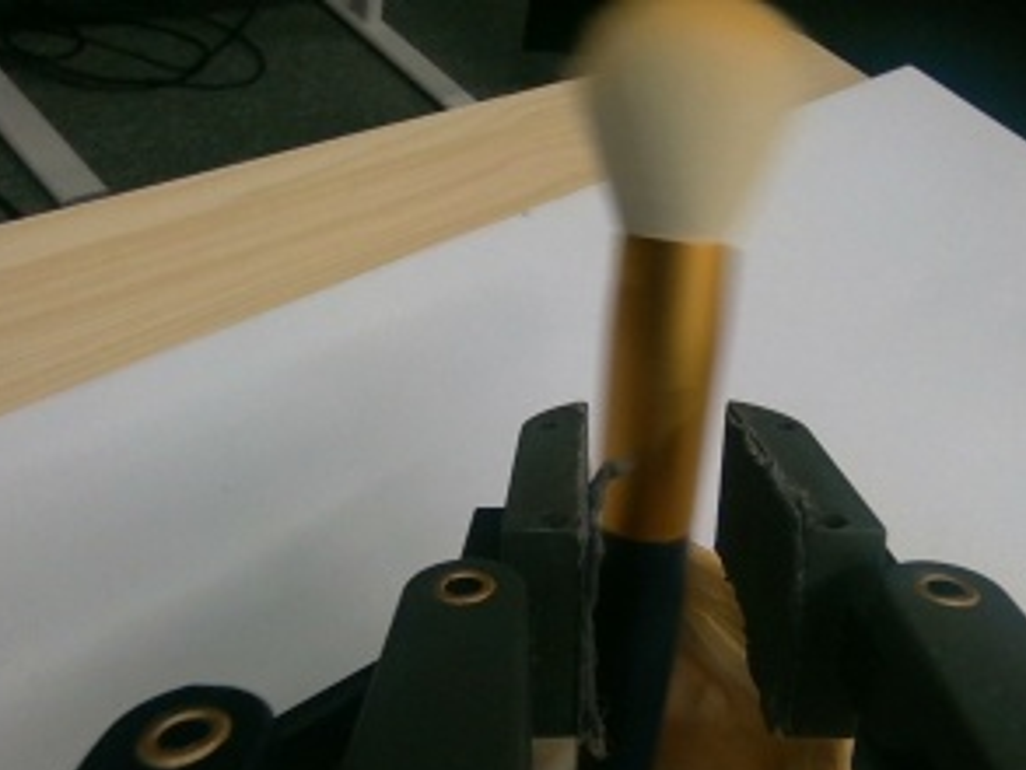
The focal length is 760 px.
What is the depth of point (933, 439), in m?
0.301
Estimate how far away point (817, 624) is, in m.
0.076
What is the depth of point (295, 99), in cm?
144.9
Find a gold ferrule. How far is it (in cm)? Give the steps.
Pixel: (670, 278)
Opposite edges: (647, 541), (674, 241)
Span in the image = √((674 - 647)² + (541 - 241)²) = 301 px
Actual span ≈ 3.5 cm
Distance = focal length × actual span / span in the image = 760 × 3.5 / 301 = 8.8 cm
